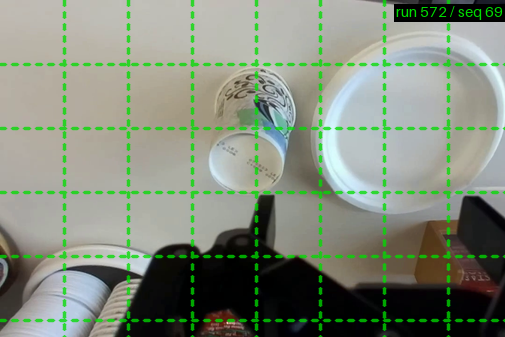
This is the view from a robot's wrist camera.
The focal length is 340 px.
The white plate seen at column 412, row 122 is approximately 9 inches in width.
